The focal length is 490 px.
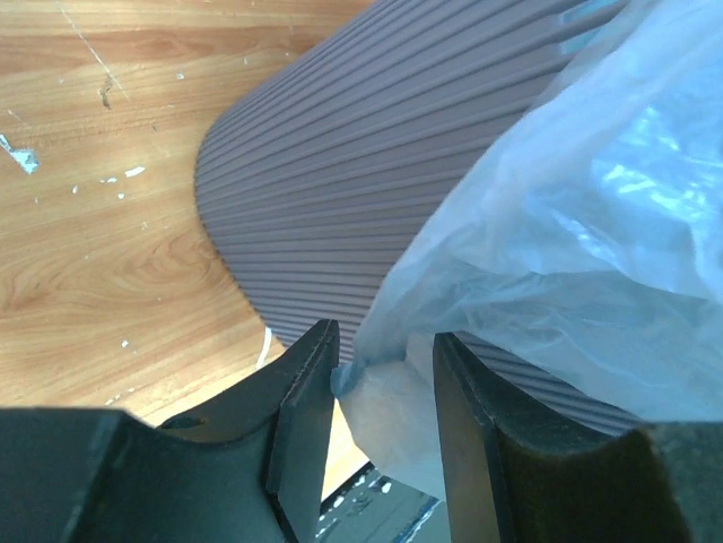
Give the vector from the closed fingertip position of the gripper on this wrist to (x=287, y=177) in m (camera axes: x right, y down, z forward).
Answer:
(-0.035, -0.055, 0.036)

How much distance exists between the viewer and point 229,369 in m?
0.26

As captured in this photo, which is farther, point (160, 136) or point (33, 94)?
point (160, 136)

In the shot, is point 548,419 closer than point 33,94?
Yes

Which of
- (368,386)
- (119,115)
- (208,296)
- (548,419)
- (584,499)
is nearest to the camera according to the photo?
(584,499)

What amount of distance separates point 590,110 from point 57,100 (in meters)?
0.21

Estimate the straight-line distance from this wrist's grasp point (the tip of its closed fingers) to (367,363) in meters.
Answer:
0.01

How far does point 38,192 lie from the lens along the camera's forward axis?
205 millimetres

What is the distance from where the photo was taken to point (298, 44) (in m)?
0.29

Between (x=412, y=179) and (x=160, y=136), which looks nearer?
(x=412, y=179)

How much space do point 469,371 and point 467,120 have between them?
0.07 meters

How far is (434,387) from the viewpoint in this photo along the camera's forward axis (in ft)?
0.43

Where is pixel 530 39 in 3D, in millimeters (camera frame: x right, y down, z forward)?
(38, -53, 108)

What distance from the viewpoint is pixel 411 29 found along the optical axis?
0.13 meters

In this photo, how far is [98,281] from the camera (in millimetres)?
219

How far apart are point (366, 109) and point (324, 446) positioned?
0.10 m

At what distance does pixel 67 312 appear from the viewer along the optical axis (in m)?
0.21

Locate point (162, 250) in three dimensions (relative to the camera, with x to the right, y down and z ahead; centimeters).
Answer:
(-9.5, -1.0, 23.7)

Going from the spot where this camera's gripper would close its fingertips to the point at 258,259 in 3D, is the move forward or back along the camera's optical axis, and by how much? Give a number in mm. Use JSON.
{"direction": "forward", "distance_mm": 77}

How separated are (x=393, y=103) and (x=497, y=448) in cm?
10.5

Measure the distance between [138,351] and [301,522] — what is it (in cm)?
16.7

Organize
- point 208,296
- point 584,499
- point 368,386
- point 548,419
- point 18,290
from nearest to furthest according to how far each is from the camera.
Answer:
point 584,499
point 548,419
point 368,386
point 18,290
point 208,296

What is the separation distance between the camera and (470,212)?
4.25 inches

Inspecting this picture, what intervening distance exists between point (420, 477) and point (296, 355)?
0.204 ft

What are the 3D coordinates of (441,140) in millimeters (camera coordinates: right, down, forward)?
(22, -36, 134)

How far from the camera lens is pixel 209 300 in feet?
0.83

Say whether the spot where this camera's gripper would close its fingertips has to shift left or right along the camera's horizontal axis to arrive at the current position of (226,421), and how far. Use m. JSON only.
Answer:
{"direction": "left", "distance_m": 0.028}
